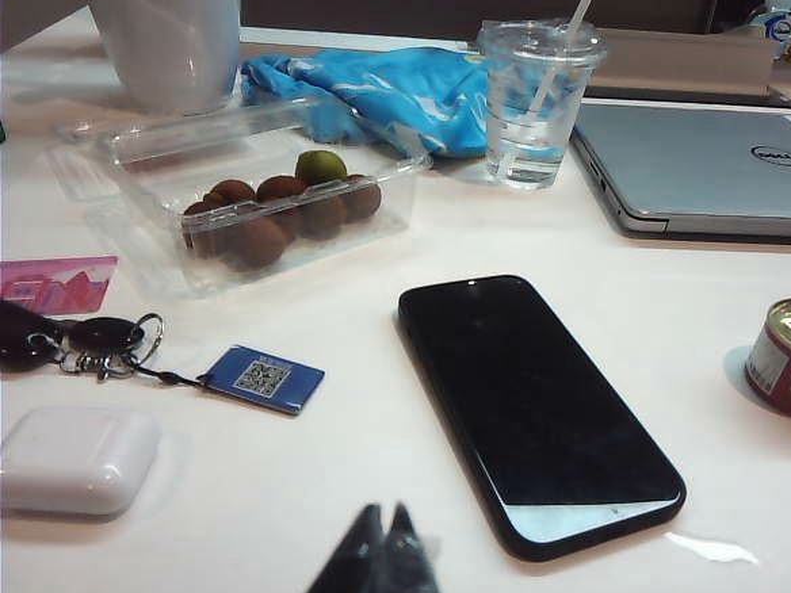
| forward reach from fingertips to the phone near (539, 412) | 6.0 in. |
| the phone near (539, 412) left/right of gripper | Right. |
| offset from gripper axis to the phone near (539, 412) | Right: 2.0 in, down: 4.3 in. |
